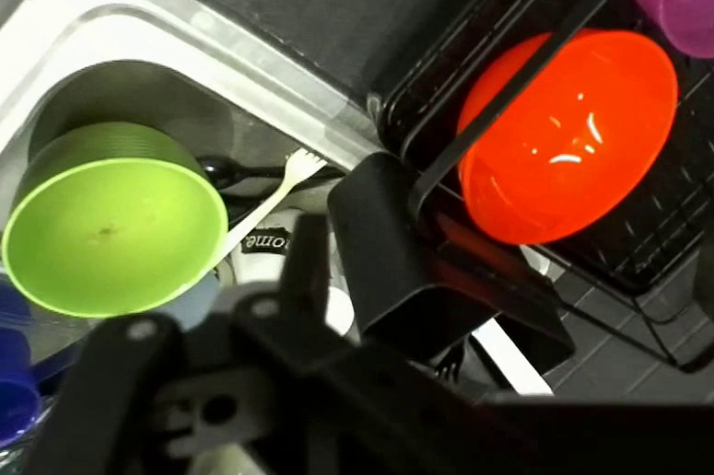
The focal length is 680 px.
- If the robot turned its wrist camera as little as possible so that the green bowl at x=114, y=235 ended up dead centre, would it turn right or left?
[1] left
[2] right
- 1
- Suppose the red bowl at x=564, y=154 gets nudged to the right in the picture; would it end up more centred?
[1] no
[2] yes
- 1
